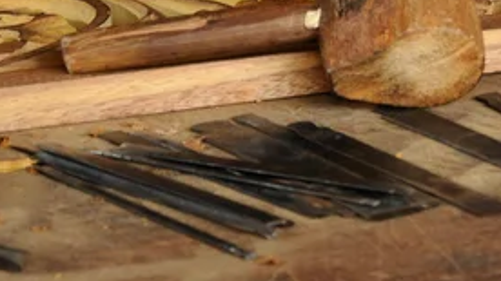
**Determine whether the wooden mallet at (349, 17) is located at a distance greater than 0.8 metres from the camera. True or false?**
True

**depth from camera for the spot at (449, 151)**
149.6 centimetres

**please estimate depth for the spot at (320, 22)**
155.7 centimetres

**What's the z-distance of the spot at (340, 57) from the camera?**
153.4 centimetres

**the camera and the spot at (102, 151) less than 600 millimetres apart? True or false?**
False

